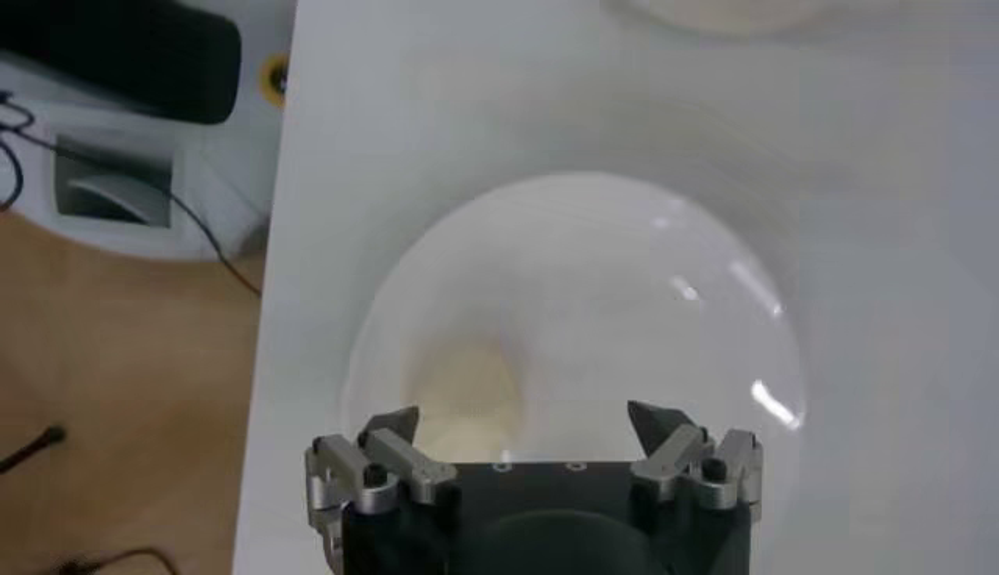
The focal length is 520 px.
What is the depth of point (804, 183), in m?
0.380
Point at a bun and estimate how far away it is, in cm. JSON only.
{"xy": [465, 388], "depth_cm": 34.6}
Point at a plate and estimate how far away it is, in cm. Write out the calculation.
Pixel: (625, 264)
Edge pixels: (378, 292), (800, 365)
Size in pixels = √((800 − 378)² + (365 − 292)²) = 428 px
True size ≈ 29.0 cm
Depth = focal length × true size / size in pixels = 520 × 29.0 / 428 = 35.2 cm
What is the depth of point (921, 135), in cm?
39.0
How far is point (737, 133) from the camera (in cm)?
37.2
